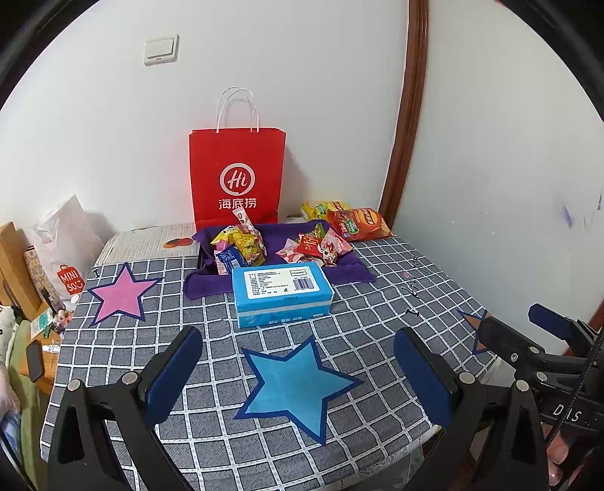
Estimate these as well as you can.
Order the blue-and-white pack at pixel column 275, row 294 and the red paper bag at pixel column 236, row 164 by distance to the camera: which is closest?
The closer one is the blue-and-white pack.

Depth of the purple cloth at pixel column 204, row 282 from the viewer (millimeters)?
It's 394 millimeters away.

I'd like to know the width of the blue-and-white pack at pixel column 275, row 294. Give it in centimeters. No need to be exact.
roughly 10 centimeters

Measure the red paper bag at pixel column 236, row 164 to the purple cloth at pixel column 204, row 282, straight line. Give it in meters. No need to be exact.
My estimate is 0.28 meters.

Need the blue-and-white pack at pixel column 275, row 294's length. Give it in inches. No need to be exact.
Looks like 6 inches.

